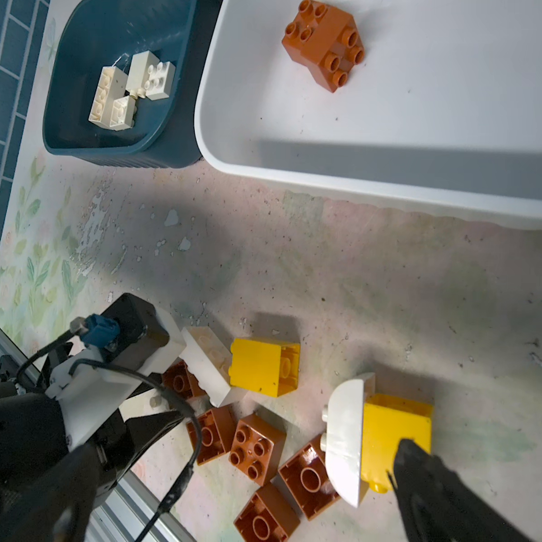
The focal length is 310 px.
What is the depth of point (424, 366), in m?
0.180
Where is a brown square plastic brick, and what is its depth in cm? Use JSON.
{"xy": [303, 471], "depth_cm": 19.4}
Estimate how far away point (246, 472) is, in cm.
21.4
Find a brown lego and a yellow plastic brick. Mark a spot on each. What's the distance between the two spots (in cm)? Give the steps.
Brown lego: pixel (258, 443), depth: about 21.1 cm
Yellow plastic brick: pixel (264, 369), depth: about 20.5 cm
Gap across the image: about 4.9 cm
Depth gap = 21.1 - 20.5 = 0.6 cm
Distance = sqrt(gap across the image^2 + depth gap^2) = sqrt(4.9^2 + 0.6^2) = 4.9 cm
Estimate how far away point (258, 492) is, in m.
0.209
